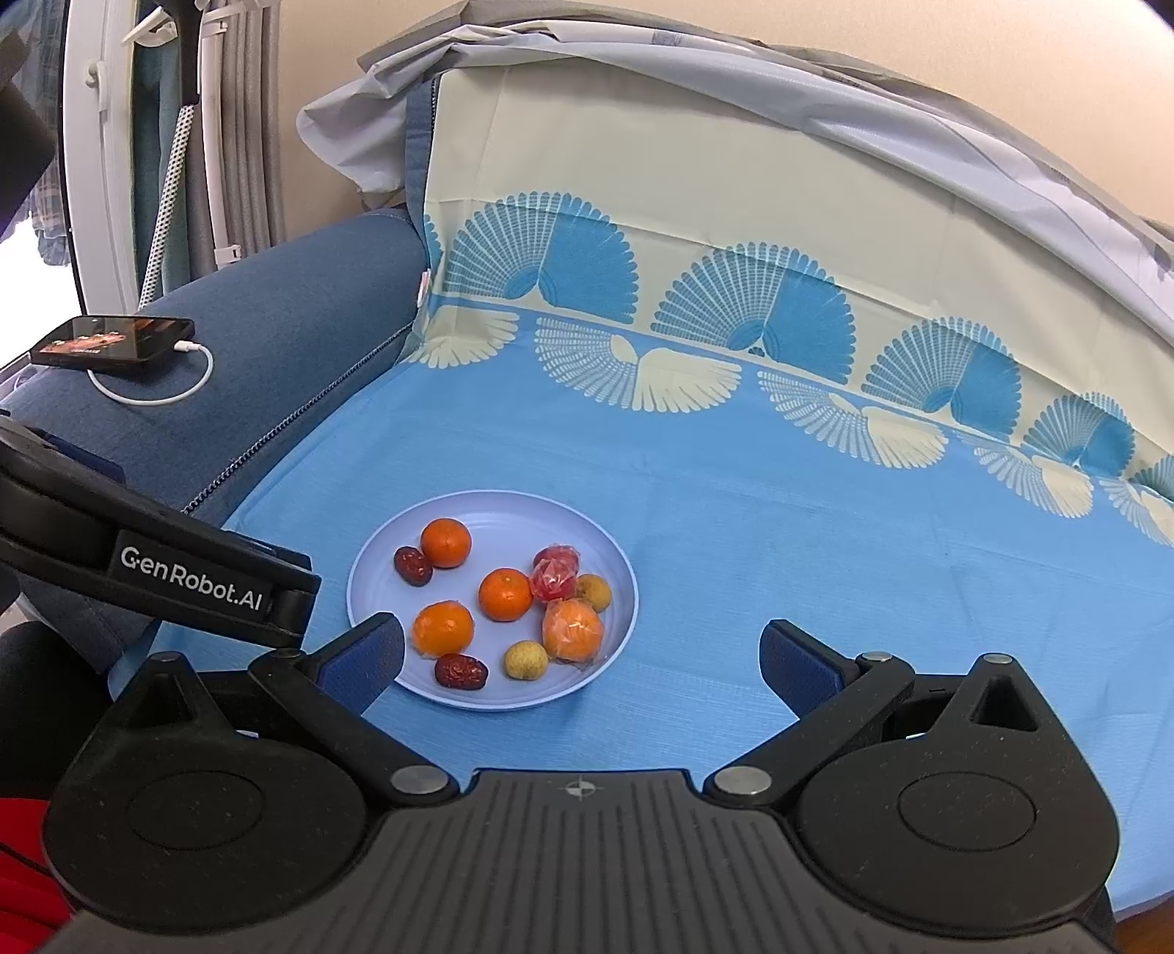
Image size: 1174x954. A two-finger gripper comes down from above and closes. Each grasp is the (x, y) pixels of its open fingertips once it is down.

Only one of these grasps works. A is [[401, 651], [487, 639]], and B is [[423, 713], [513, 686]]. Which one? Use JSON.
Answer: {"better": "A", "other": "slips"}

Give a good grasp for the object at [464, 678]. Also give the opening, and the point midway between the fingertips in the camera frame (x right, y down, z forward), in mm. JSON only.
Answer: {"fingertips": [[404, 661], [489, 636]], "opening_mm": 59, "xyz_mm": [-88, 102, 337]}

